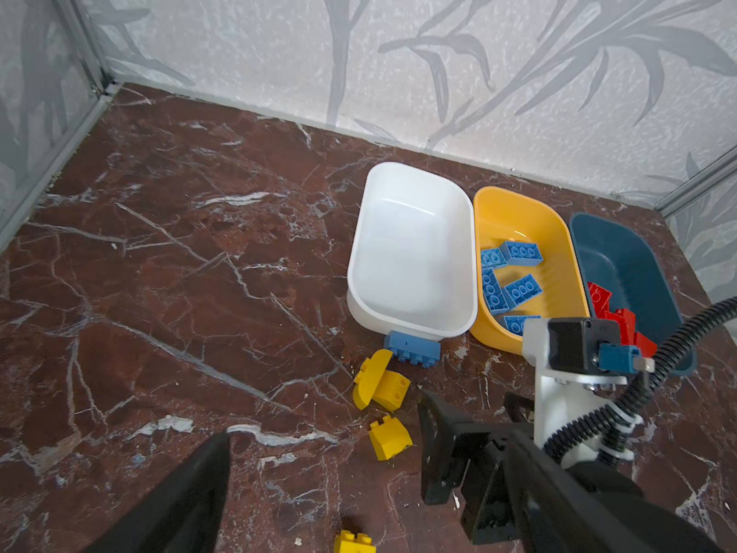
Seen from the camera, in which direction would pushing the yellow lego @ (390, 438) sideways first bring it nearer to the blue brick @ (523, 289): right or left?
right
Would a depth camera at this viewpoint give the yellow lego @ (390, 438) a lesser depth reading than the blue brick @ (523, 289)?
yes
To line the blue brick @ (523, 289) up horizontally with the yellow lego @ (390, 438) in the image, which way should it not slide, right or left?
right
